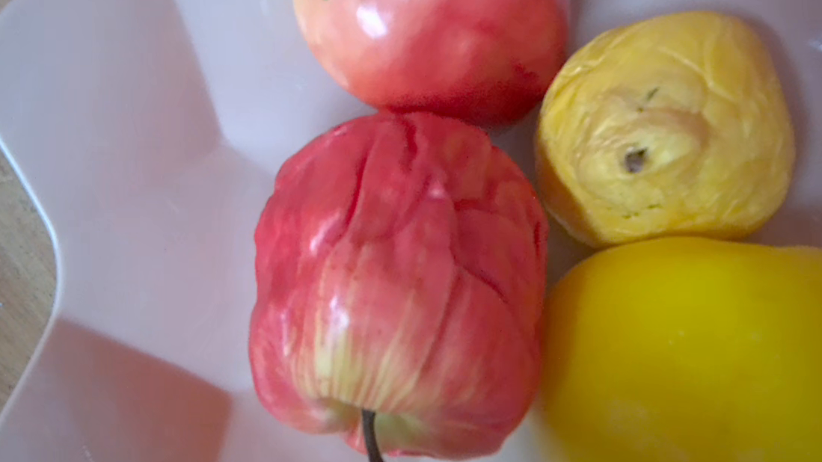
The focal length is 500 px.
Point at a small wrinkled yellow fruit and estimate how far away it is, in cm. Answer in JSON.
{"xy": [665, 128], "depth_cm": 9.6}
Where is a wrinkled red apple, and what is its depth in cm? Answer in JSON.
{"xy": [398, 282], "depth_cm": 8.4}
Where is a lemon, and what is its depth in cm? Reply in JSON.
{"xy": [789, 422], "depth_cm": 8.0}
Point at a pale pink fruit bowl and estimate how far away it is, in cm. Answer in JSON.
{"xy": [96, 212], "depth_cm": 12.7}
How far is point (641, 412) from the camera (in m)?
0.09
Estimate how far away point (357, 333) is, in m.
0.08
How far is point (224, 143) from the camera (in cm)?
14.9
